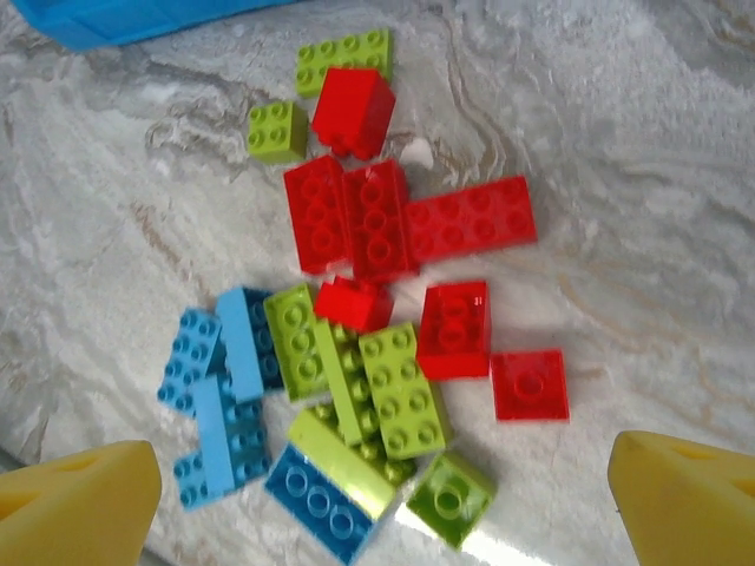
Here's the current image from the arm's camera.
Operator: Say which is more distant from the camera: the blue brick at [244, 335] or the green lego at [454, 494].
Robot: Looks like the blue brick.
Operator: Edge to edge, how wide is the green lego at [454, 494]?
Robot: 3.1 cm, roughly.
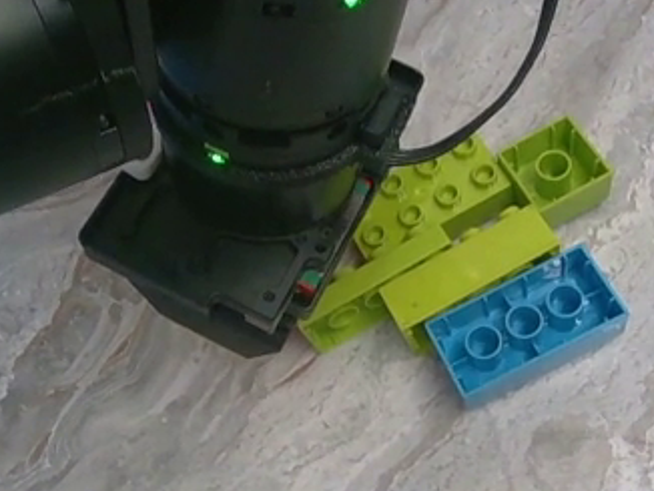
Operator: Edge to edge, how wide is the small square lime green brick at [558, 171]?
Robot: 3.1 cm, roughly.
